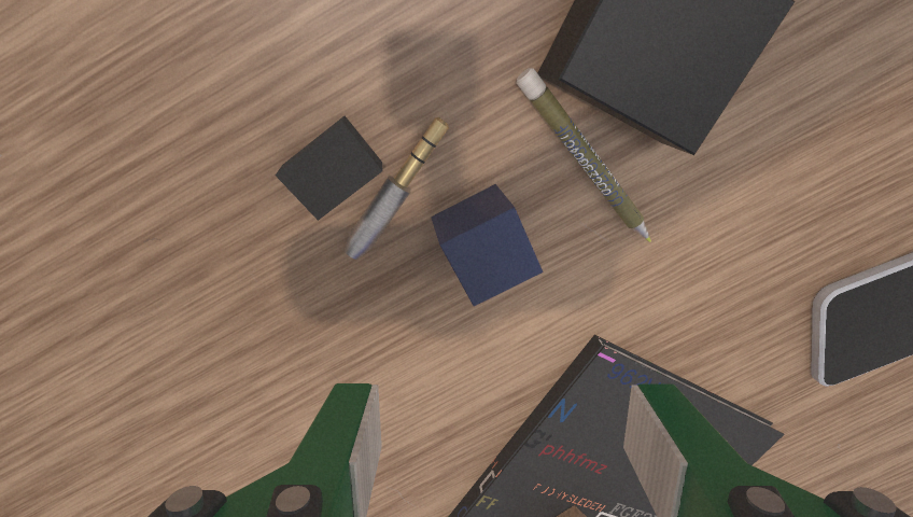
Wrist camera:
For a straight-on approach to the box at 661,59, what lateral and vertical repositioning does the gripper need first? Use mm. A rough figure will do. Write numbers in words. Answer: Right by sixty-one millimetres, up by seventy-eight millimetres.
how far is the plug at 392,194 off the gripper centerline, left or right? Use mm. A rough figure will do. Write numbers in words. Answer: Left by thirty-five millimetres.
Tell me the horizontal and vertical moves to align the end effector with the book at 590,439. Use mm. A rough figure will do. Write numbers in words. Answer: Right by sixty-four millimetres, down by one hundred thirteen millimetres.
With respect to the gripper, is the pen at 580,150 located on the left or on the right? Answer: Right.
Say whether the block at 329,168 is less than 80 millimetres from the pincer tips. Answer: No.
